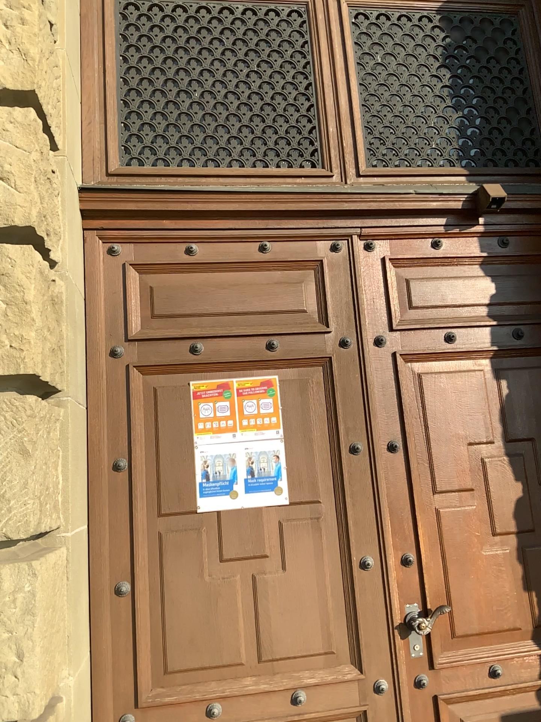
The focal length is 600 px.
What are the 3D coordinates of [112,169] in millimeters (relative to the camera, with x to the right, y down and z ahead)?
(-758, -890, 2900)

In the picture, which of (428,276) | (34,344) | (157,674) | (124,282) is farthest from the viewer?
(428,276)

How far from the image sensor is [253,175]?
9.83 ft

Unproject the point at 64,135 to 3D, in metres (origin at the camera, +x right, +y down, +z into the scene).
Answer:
(-0.85, -0.91, 2.50)

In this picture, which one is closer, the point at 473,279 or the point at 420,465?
the point at 420,465

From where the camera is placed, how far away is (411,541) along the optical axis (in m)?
2.80

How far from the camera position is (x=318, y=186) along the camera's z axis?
304 cm

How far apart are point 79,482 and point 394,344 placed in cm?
161

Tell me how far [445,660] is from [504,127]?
2790 millimetres

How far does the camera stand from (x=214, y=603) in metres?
2.64

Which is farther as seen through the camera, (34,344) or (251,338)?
(251,338)

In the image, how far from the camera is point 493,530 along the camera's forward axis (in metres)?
2.87

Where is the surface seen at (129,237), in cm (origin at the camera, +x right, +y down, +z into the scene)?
(-67, -56, 287)

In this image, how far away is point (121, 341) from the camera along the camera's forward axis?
280 centimetres

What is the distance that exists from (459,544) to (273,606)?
3.03 ft

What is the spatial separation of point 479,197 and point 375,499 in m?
1.63

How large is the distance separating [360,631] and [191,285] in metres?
1.78

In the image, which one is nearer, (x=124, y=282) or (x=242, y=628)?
(x=242, y=628)

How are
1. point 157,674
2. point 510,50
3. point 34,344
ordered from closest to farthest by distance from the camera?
point 34,344, point 157,674, point 510,50

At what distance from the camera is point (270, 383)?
113 inches

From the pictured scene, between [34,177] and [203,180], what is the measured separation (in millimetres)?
986

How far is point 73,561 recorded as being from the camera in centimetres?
227

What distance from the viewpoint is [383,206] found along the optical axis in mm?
3049
